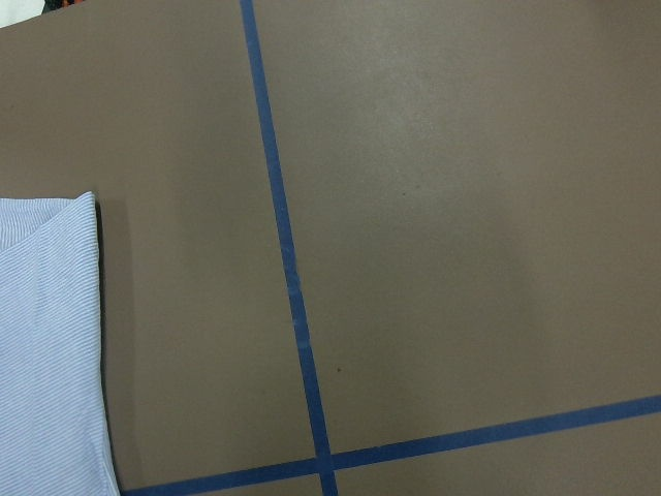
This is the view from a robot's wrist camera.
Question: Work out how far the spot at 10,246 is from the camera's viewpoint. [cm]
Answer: 37.9 cm

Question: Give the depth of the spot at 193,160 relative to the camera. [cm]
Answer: 37.1 cm

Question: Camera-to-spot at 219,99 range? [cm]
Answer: 37.7 cm

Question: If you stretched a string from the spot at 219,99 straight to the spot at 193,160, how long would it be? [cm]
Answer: 5.3 cm

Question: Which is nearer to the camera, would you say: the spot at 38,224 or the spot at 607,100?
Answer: The spot at 607,100

